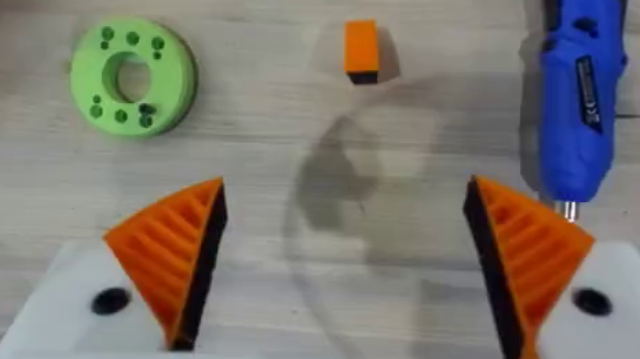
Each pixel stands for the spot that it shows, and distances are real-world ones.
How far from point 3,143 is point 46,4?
0.115 metres

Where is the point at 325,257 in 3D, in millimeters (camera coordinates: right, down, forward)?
(5, 61, 391)

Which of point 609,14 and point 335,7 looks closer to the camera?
point 609,14

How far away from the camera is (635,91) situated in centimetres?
35.3

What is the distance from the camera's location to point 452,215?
1.235 feet

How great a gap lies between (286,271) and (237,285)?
0.041 metres

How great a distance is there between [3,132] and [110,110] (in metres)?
0.104

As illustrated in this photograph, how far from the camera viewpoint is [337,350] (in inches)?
15.65

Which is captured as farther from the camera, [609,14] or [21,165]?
[21,165]

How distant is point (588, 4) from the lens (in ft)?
1.035

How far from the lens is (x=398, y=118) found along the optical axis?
1.226 feet

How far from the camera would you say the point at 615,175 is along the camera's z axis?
1.180 feet

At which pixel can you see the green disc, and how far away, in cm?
(134, 79), 39.1 cm

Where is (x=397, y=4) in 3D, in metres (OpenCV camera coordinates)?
(0.057, -0.129, 0.366)

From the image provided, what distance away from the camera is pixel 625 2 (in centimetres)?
31.9

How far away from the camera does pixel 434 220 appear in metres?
0.378

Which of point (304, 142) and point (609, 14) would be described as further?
point (304, 142)

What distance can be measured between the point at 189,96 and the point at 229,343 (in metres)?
0.196
